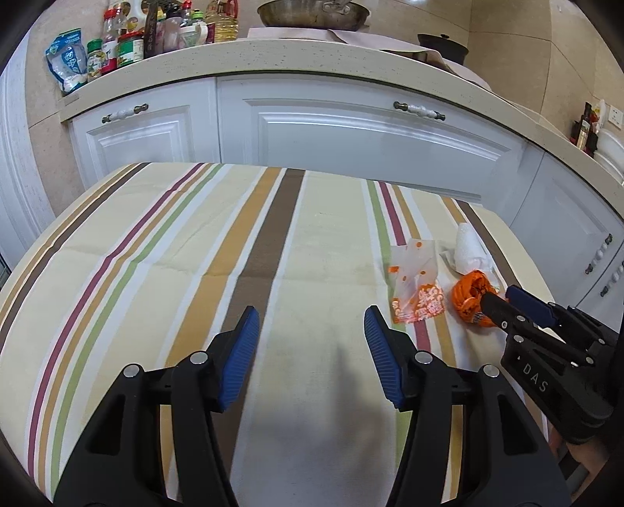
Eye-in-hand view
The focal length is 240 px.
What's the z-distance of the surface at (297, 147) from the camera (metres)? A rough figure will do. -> Around 0.45 metres.
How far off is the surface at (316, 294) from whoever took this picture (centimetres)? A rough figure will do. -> Maybe 19 centimetres.
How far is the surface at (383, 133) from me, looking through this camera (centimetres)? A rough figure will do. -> Looks like 44 centimetres.
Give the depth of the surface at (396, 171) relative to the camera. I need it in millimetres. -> That's 497 millimetres.
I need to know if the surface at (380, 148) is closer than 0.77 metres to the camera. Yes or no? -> yes
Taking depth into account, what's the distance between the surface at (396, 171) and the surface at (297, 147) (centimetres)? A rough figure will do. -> Looks like 23 centimetres.
